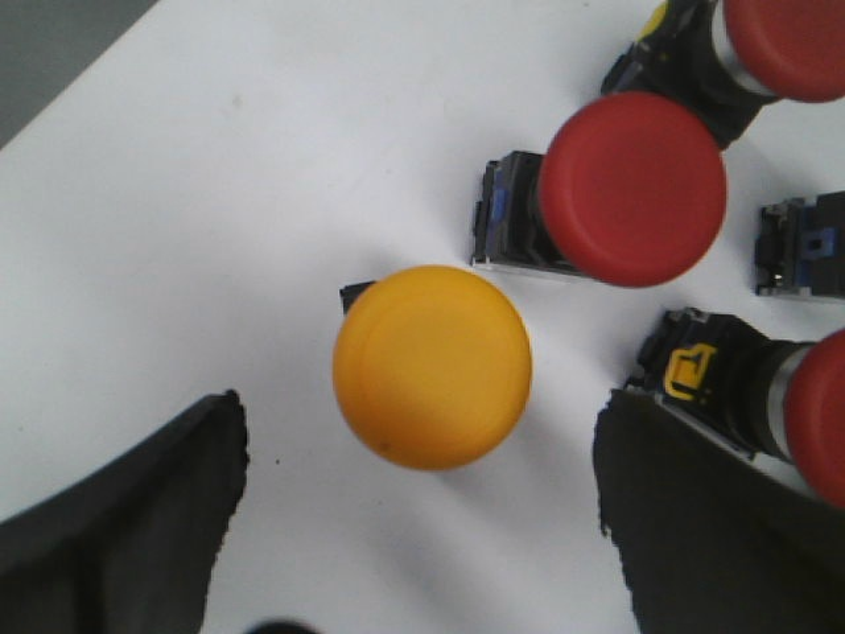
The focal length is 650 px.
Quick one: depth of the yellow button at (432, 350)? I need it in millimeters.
120 mm

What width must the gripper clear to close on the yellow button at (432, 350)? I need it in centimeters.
3.7 cm

